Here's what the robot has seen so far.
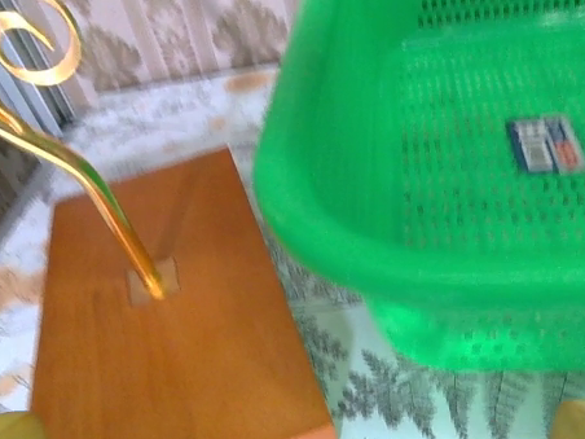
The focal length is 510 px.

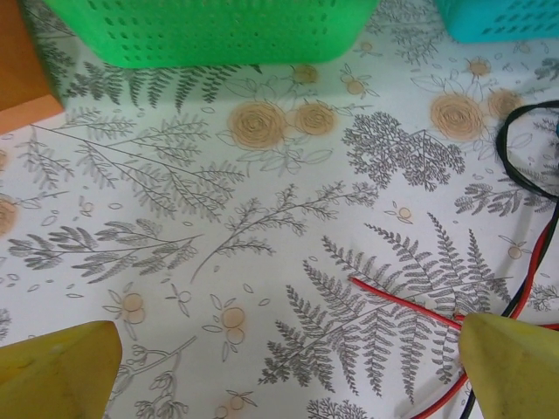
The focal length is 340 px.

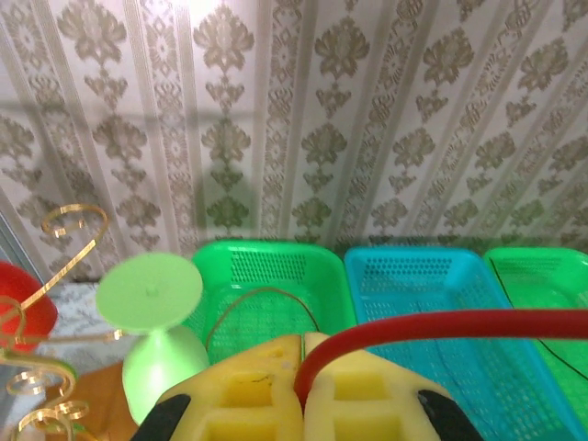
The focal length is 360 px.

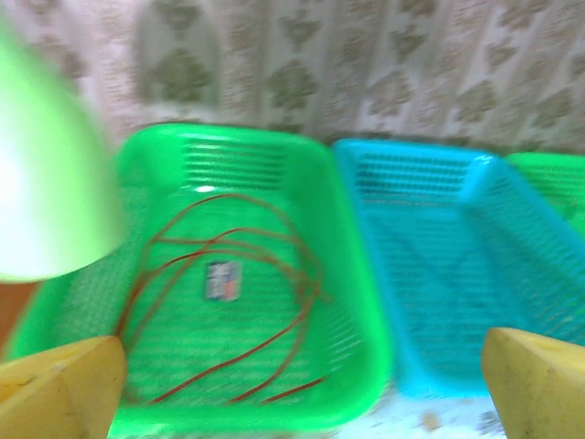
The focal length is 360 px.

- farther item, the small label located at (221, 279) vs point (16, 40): the small label located at (221, 279)
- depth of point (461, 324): 0.41 metres
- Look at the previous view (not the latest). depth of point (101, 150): 0.49 metres
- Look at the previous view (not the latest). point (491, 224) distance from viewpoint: 0.69 metres
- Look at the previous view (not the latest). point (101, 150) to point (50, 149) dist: 0.07 metres
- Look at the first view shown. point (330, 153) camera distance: 0.21 metres
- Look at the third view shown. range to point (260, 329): 0.62 metres
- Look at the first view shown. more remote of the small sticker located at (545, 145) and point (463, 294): the small sticker located at (545, 145)
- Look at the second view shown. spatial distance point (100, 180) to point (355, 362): 0.19 metres
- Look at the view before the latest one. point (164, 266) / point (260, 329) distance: 0.36 metres
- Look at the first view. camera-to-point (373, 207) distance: 0.27 metres
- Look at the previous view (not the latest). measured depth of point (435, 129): 0.53 metres
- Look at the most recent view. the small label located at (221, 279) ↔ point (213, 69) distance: 0.26 metres
